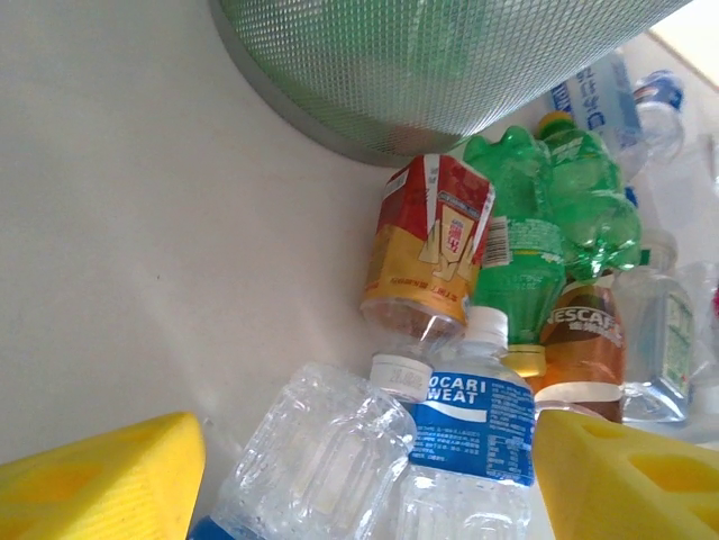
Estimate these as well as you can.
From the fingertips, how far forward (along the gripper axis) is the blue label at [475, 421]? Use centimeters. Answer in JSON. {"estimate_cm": 8.7}
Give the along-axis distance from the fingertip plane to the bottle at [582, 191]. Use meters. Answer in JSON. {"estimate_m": 0.229}
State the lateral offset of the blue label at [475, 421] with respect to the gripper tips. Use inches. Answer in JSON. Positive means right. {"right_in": 2.1}
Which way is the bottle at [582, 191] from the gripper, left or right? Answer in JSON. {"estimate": "right"}
